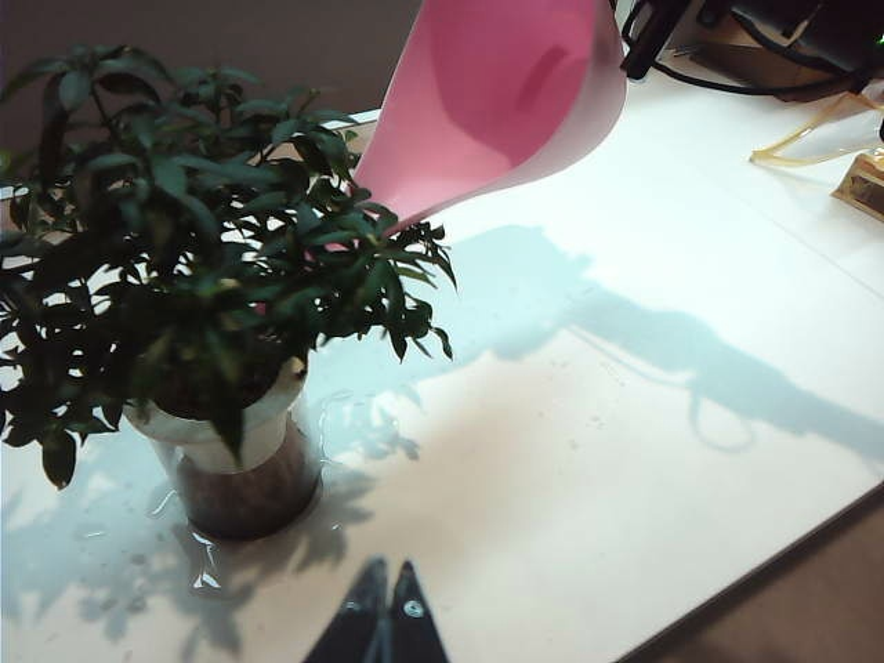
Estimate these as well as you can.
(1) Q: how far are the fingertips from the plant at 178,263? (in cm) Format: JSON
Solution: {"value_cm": 17.9}
